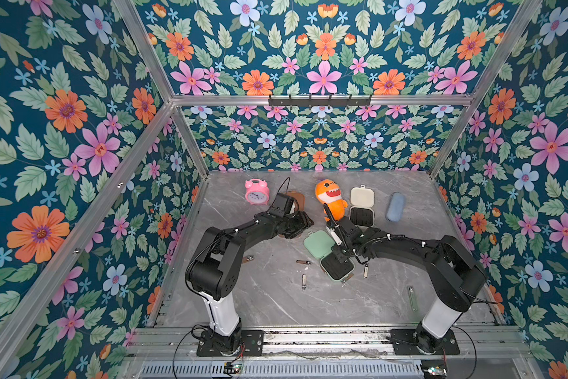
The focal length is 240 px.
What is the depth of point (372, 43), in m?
0.80
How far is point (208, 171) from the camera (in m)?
1.26
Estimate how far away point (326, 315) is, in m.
0.81
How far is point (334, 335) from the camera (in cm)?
78.0
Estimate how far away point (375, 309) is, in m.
0.82
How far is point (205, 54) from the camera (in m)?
0.83
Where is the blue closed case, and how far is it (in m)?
(397, 202), 1.088 m
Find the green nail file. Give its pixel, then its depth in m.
(412, 296), 0.837 m
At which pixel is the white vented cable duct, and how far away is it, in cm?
(148, 369), 71.4 cm
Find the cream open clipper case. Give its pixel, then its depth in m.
(362, 198), 1.113 m
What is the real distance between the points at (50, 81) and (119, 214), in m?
0.37
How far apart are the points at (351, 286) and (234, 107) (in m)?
0.84
